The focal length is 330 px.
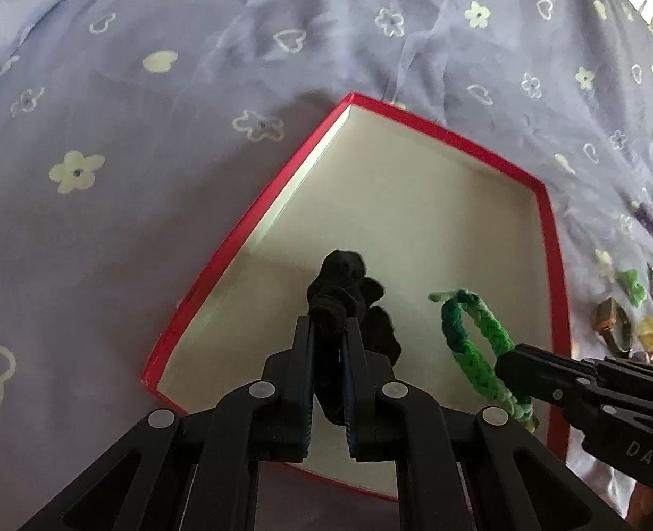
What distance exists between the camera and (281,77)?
0.912 ft

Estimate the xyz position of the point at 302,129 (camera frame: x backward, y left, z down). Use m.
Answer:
(-0.251, 0.020, -0.111)

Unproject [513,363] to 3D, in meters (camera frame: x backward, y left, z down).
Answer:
(-0.130, -0.087, 0.047)

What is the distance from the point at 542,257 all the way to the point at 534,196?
0.259 feet

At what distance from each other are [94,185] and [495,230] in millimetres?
304

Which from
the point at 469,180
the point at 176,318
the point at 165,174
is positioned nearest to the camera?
the point at 176,318

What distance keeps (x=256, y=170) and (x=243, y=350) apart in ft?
0.40

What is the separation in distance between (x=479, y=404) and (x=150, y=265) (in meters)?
0.20

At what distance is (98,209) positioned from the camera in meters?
0.17

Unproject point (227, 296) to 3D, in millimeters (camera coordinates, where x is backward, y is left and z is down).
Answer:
(-165, 51, 17)

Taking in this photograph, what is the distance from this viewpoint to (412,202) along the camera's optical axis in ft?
0.79

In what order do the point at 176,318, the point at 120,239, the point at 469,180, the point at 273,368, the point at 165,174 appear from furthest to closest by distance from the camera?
the point at 469,180, the point at 165,174, the point at 120,239, the point at 176,318, the point at 273,368

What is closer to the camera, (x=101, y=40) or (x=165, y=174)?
(x=165, y=174)

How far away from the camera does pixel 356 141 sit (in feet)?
0.88

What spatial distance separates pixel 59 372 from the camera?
114 mm

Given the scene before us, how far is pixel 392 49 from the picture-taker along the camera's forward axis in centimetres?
33.2

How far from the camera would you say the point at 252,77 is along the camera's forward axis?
0.27 metres

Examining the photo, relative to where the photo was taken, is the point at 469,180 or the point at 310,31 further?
the point at 310,31

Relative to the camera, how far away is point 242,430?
0.216ft

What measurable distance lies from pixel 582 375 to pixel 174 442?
156 mm

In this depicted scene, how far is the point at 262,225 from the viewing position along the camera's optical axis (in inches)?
7.38

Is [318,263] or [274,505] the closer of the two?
[274,505]

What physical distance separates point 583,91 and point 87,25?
762mm
